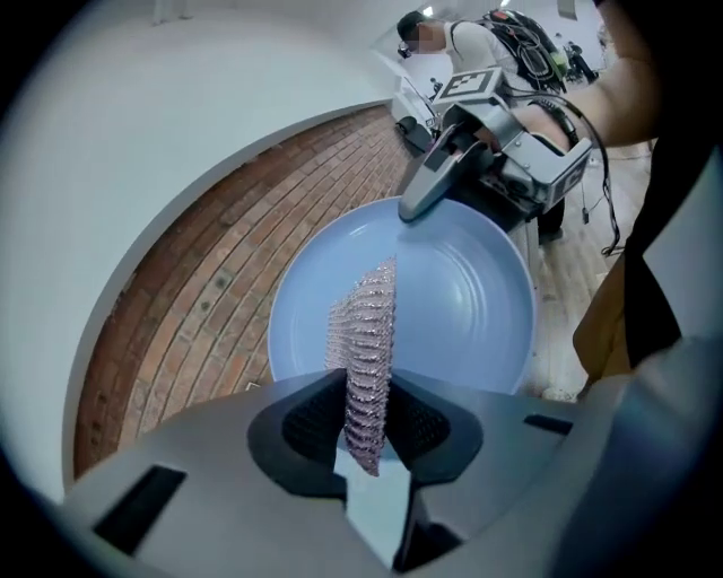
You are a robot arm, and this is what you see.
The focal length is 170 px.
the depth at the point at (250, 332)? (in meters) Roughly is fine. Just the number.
0.48
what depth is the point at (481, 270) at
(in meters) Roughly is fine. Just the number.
0.13
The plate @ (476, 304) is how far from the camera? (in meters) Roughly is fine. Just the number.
0.13
